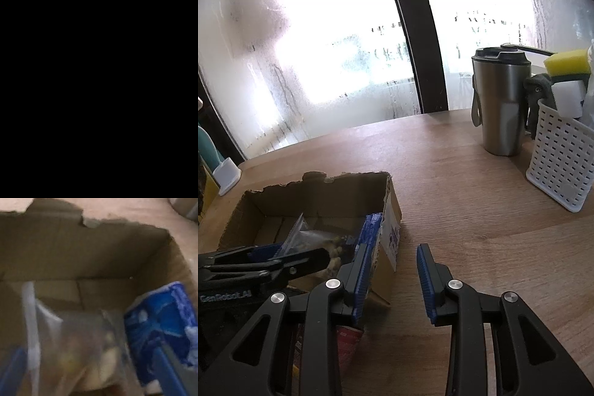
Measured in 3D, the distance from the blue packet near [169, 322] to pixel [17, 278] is 0.12 m.
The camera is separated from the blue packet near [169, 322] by 0.16 m.
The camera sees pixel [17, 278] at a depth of 0.17 m.
